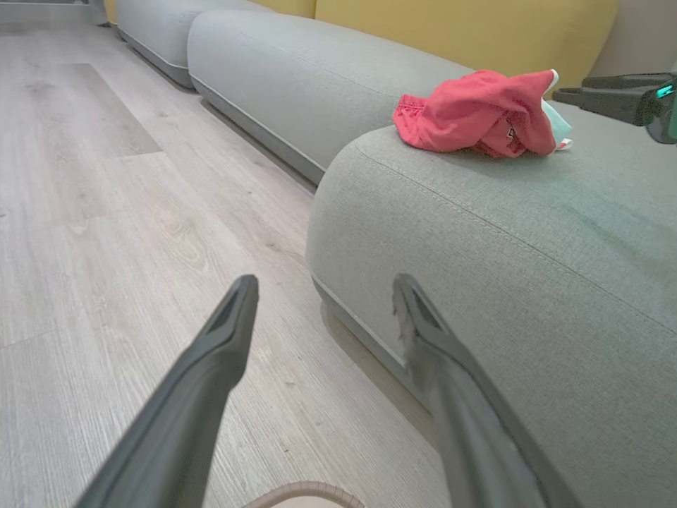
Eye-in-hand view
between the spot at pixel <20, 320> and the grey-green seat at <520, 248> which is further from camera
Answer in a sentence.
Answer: The spot at pixel <20, 320> is deeper.
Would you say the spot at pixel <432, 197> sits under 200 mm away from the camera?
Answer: no
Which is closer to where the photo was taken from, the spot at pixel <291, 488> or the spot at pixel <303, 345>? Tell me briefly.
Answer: Should be the spot at pixel <291, 488>.
